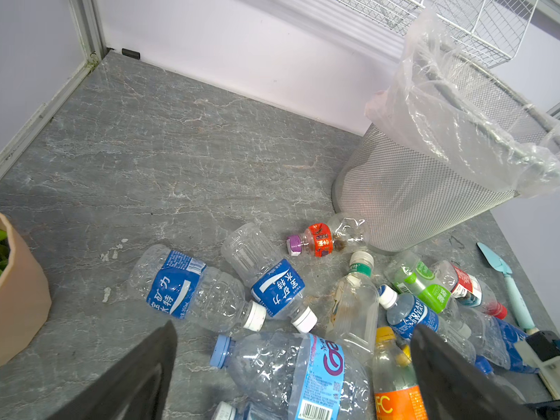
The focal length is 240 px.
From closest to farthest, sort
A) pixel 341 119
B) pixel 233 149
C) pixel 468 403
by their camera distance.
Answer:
pixel 468 403
pixel 233 149
pixel 341 119

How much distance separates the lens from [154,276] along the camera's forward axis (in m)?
0.28

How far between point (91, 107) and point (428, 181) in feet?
1.89

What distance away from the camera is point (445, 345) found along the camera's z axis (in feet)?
0.26

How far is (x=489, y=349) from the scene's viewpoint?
0.41 meters

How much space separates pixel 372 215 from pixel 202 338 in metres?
0.33

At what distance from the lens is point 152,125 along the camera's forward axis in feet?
1.51

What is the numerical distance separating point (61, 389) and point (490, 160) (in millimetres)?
505

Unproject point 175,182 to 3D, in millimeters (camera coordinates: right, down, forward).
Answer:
(-180, -45, 414)

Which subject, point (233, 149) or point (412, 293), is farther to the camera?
point (233, 149)

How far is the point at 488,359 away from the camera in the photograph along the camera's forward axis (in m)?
0.41

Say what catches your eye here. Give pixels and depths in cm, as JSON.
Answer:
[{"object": "large blue-labelled bottle", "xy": [292, 371], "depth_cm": 28.7}]

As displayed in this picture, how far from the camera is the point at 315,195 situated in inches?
20.04

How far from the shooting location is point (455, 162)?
10.89 inches

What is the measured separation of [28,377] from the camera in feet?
0.81

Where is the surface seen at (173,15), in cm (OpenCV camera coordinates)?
(-22.6, -38.8, 50.3)

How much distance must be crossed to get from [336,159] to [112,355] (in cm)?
54.2

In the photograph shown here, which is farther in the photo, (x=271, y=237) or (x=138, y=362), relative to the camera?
(x=271, y=237)
